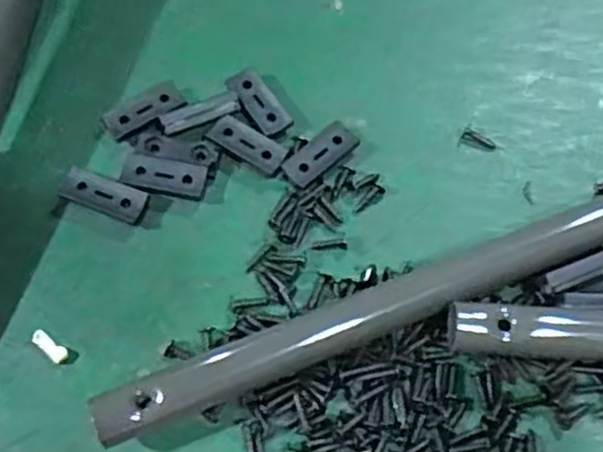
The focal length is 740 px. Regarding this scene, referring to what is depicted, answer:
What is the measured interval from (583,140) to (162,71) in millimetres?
195

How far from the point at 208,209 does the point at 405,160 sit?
90mm

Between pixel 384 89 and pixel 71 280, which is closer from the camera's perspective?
pixel 71 280

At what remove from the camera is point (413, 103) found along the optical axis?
1.117 ft

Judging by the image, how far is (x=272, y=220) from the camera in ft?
1.03

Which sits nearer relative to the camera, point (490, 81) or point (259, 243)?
point (259, 243)

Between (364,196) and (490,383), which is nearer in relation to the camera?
(490,383)

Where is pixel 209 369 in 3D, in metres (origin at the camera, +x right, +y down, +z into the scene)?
(-0.034, 0.053, 0.273)

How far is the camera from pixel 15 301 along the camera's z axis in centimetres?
29.9

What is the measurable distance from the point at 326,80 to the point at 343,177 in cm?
5.2

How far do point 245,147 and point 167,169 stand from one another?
34mm

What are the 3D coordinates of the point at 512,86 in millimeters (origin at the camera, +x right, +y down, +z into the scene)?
(100, -66, 345)

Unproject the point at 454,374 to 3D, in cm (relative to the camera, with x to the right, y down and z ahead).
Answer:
(6.0, 5.9, 28.9)

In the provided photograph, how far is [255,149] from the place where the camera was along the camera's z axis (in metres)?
0.32

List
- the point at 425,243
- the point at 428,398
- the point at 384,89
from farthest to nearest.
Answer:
the point at 384,89 > the point at 425,243 > the point at 428,398

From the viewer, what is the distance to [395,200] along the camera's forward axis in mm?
320

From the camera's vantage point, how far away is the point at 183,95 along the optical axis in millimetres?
329

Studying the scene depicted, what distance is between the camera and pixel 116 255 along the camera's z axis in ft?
1.00

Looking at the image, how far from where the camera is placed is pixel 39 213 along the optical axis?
314 mm

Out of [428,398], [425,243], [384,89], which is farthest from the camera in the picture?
[384,89]

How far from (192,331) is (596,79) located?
223mm

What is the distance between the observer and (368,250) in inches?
12.18

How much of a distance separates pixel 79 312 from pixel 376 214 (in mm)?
128
